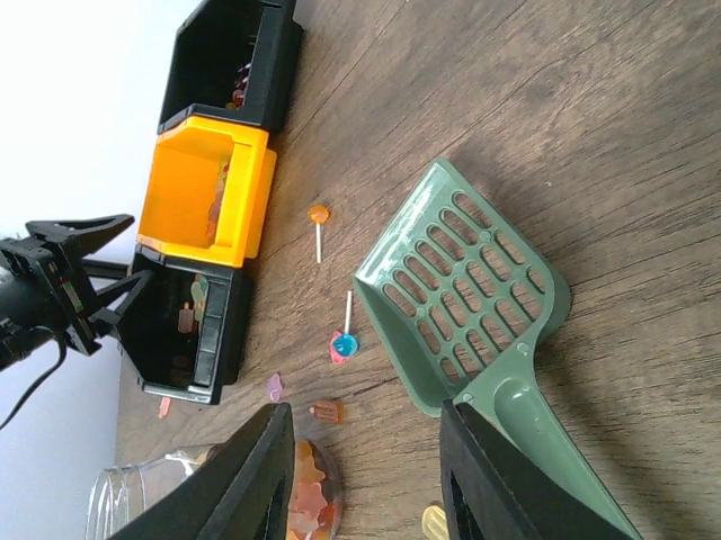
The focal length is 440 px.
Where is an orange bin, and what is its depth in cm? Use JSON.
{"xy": [181, 225], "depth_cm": 49.7}
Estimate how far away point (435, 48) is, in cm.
26.2
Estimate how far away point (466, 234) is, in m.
0.223
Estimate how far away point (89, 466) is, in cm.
77.8
